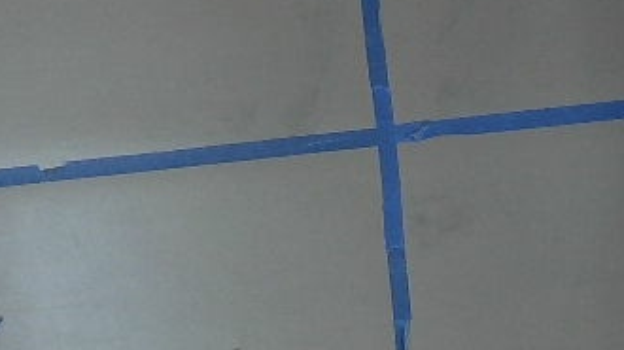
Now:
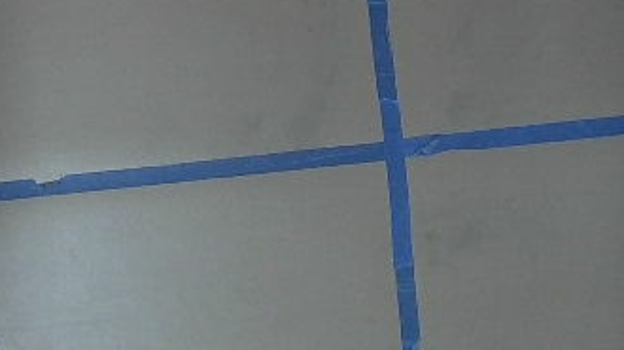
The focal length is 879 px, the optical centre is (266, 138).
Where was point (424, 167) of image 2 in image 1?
[414, 152]
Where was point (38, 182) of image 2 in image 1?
[42, 168]
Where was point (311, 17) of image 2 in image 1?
[305, 8]
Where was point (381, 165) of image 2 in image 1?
[373, 150]
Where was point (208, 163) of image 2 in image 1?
[206, 149]
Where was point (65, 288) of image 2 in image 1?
[68, 270]
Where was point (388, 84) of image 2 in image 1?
[380, 72]
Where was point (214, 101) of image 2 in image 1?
[212, 89]
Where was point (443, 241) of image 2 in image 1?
[433, 223]
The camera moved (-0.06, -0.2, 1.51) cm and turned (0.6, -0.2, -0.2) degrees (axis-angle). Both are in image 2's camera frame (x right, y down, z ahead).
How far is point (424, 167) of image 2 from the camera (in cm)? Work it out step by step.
Same point in image 1: (414, 152)
Lens distortion: small
Without the rotation = (414, 152) rotated by (-0.6, 0.2, 0.2) degrees = (417, 162)
Disparity in x = 417 - 424 = -7 px, too small to triangulate
Estimated depth ≈ 46.2 cm
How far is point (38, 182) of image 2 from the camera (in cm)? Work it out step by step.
Same point in image 1: (42, 168)
Lens distortion: small
Without the rotation = (42, 168) rotated by (-0.6, 0.2, 0.2) degrees = (45, 176)
Disparity in x = 45 - 38 = 7 px, too small to triangulate
Estimated depth ≈ 47.1 cm
